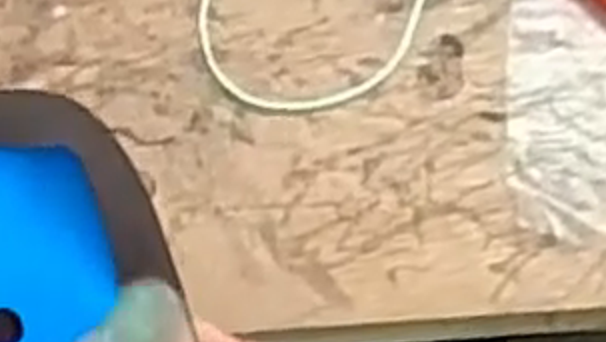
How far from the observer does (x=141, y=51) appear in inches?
15.33

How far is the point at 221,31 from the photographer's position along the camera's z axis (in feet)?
1.287

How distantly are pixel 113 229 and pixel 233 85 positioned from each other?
175mm

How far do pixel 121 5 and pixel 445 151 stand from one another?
0.329ft

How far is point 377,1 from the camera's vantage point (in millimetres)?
395

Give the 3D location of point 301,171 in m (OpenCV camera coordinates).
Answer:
(-0.001, 0.000, 0.370)

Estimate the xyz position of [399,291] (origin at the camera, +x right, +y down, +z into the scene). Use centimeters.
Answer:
(2.4, 2.9, 35.0)

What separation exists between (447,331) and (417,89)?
0.068 m

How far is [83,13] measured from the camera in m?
0.396

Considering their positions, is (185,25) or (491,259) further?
(185,25)

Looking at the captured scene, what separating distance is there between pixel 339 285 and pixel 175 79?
0.250ft

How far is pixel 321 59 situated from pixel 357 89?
0.014 metres

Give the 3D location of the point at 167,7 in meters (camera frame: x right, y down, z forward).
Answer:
(-0.038, -0.046, 0.397)

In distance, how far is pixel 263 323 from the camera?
1.125 ft

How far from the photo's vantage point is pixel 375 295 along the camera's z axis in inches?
13.79

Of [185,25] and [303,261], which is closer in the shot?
[303,261]

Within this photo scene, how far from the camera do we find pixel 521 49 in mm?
385

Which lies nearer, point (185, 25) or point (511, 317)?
point (511, 317)

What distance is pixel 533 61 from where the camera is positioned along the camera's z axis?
15.04 inches

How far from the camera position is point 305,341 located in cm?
34.6

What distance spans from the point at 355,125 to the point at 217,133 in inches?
1.44
